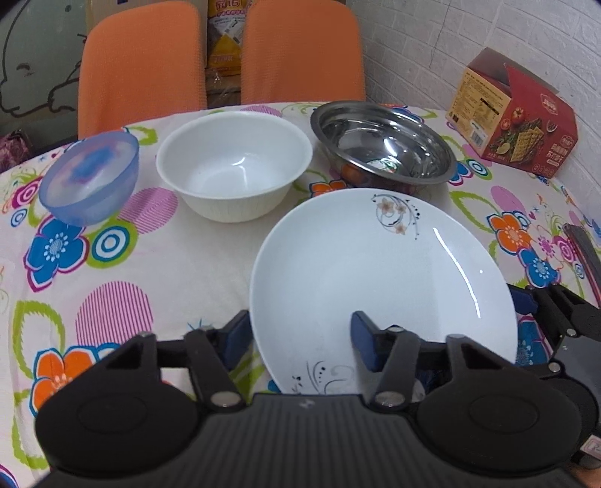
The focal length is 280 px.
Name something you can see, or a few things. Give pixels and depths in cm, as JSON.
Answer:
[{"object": "red cracker box", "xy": [515, 116], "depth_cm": 28.3}, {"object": "white bowl", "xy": [233, 165], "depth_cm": 23.8}, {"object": "blue translucent bowl", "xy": [90, 176], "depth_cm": 20.8}, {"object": "white plate", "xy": [379, 270], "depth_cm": 19.2}, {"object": "steel bowl", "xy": [383, 143], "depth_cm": 27.1}]

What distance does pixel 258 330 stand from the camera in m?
0.13

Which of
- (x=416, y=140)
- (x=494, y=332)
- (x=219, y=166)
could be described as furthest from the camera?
(x=416, y=140)

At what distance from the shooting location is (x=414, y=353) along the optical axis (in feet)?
0.27

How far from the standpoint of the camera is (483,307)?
163mm

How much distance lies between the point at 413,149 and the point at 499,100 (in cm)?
18.8

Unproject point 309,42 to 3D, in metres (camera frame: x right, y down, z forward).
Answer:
(-0.003, -0.576, 0.625)

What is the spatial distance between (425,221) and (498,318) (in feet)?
0.31

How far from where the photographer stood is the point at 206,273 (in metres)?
0.18

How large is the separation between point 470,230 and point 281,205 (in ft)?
0.61

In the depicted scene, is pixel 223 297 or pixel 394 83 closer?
pixel 223 297

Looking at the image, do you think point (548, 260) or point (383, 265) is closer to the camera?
point (383, 265)

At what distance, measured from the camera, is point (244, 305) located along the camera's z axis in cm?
17.0

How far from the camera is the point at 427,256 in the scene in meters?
0.20

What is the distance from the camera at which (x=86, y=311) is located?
0.14 m

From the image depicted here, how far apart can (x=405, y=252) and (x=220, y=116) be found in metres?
0.19

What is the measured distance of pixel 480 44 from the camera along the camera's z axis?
0.45 m

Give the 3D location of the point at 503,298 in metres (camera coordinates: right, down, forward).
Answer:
(0.136, 0.034, 0.160)
